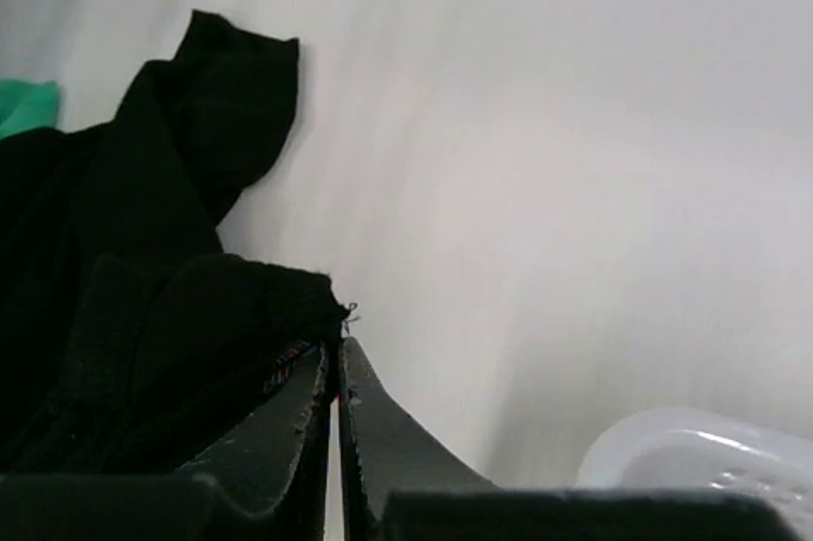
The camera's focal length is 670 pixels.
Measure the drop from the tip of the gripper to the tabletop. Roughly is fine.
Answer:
approximately 22 cm
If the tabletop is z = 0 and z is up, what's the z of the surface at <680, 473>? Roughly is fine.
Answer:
approximately 10 cm
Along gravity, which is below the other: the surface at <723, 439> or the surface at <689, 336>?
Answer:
the surface at <689, 336>
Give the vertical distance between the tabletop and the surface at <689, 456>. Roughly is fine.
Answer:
approximately 10 cm
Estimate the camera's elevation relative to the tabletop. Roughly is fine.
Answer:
approximately 37 cm
